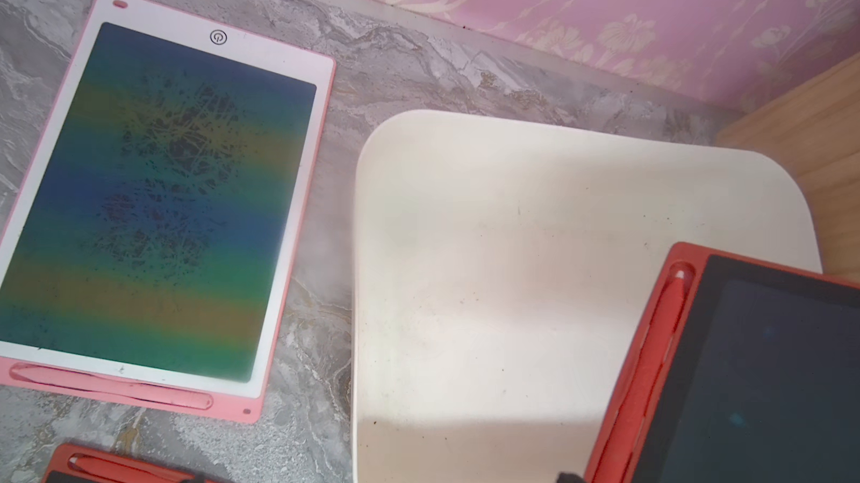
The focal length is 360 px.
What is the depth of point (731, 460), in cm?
14.6
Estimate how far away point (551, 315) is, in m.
0.31
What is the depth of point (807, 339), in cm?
15.2
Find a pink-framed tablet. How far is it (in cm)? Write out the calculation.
Location: (135, 288)
Opposite edges: (103, 400), (187, 14)
Size in pixels = sqrt((187 - 103)**2 + (400 - 14)**2) = 395 px
True size ~ 28.5 cm
Distance = focal length * true size / size in pixels = 360 * 28.5 / 395 = 26.0 cm
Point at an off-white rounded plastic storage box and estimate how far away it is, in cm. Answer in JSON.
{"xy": [518, 224], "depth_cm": 31.9}
